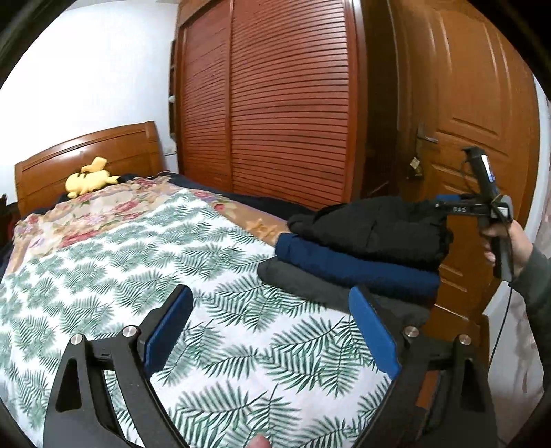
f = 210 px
If I'm looking through this camera, how far away is the point at 256,273 in mm? Answer: 523 mm.
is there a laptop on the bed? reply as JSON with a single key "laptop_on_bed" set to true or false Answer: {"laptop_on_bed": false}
how far apart the floral cover at pixel 103,206 and the blue garment at pixel 344,265
Use mm. Answer: 1316 mm.
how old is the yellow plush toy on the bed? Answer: Can't tell from a photo.
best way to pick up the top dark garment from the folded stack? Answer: Slide one jaw under its folded edge, pinch gently, and lift slowly so the layers below stay put.
